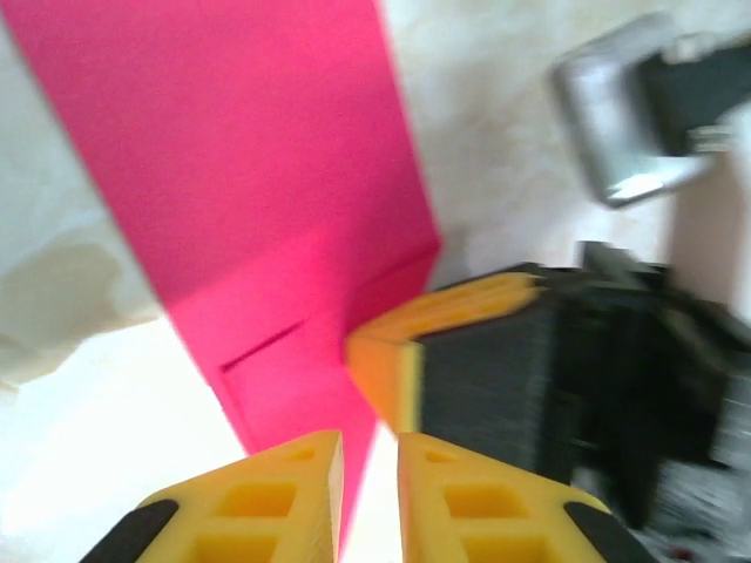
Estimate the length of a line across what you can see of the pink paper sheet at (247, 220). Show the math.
Real size ~ 9.1 cm
Edge pixels: (148, 274), (406, 134)
Apparent size = sqrt((406 - 148)**2 + (274 - 134)**2) = 294 px
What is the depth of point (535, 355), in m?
0.113
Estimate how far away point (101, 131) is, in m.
0.106
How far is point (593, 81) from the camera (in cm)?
9.2
